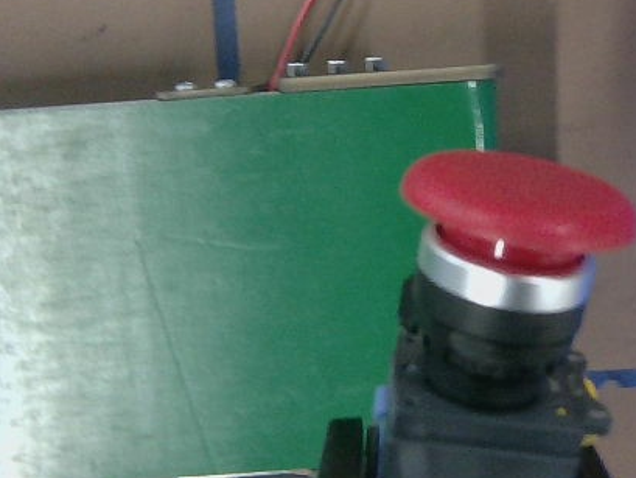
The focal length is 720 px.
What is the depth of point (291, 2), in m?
0.326
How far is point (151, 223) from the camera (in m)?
0.275
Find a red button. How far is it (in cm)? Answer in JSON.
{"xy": [515, 212], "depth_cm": 12.1}
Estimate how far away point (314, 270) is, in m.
0.280
